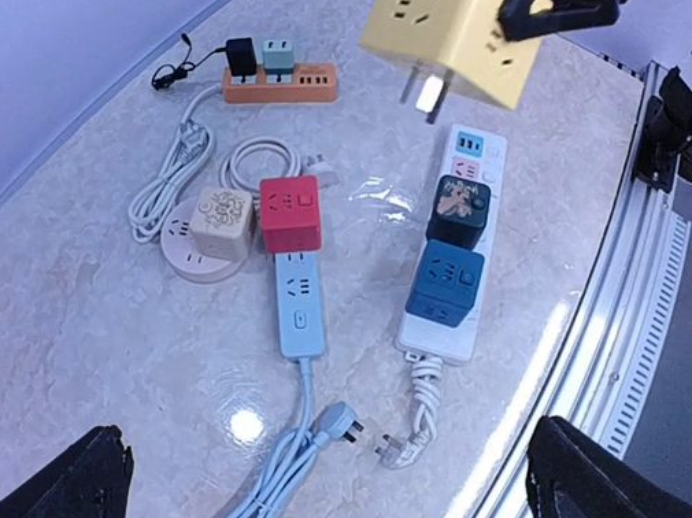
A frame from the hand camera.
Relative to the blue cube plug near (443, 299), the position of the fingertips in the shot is lower.
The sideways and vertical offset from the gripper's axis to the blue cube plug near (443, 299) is 11.2 cm to the right and 17.0 cm down.
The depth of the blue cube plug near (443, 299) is 42.8 cm.
